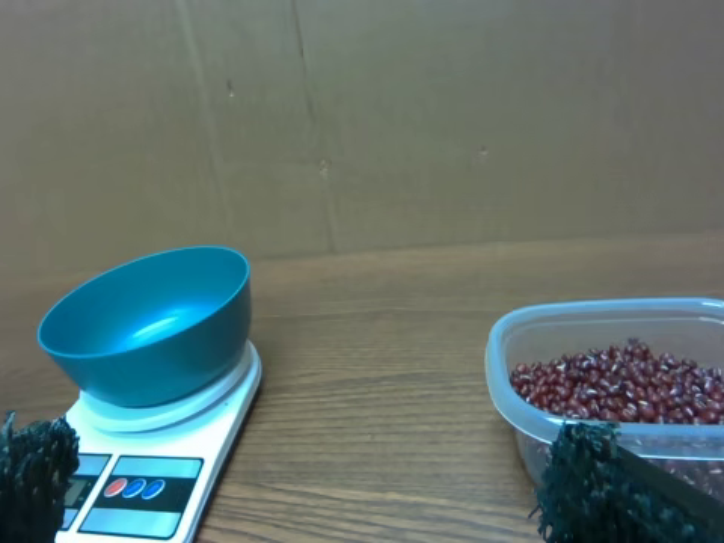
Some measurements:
**Viewed in portrait after a clockwise quarter-turn, does the white scale at x=154, y=450 lie toward the bottom or top? Answer in JSON.**
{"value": "top"}

**Which way, right or left, should you tell someone standing behind the camera and facing the same way to turn so the bowl at x=124, y=359 is straight ahead? Answer in JSON.**
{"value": "left"}

**Which half, top or bottom, does the white scale at x=154, y=450 occupy after the frame is given a three-quarter turn clockwise? Answer in JSON.**
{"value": "bottom"}

